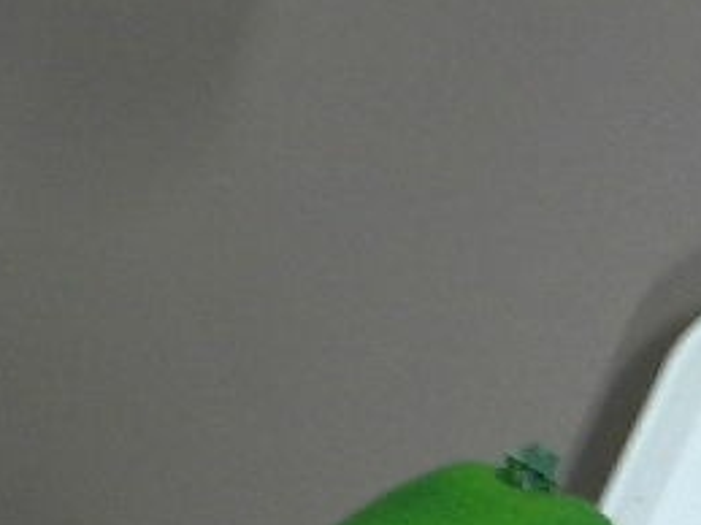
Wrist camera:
**Question:** the point at (x=634, y=453) further than 200 mm from cam
Yes or no?
**Answer:** yes

**Question:** how far away is the point at (x=493, y=434) from the point at (x=69, y=212)
**Answer:** ~115 mm

**Question:** Find the distance between the point at (x=169, y=339) and the camera.
**Answer:** ~303 mm

**Question:** Work out how far the point at (x=215, y=177) is from the camera's viewpoint.
**Answer:** ~298 mm

**Question:** What depth would a depth sensor at the camera report for the point at (x=69, y=212)?
**Answer:** ~299 mm

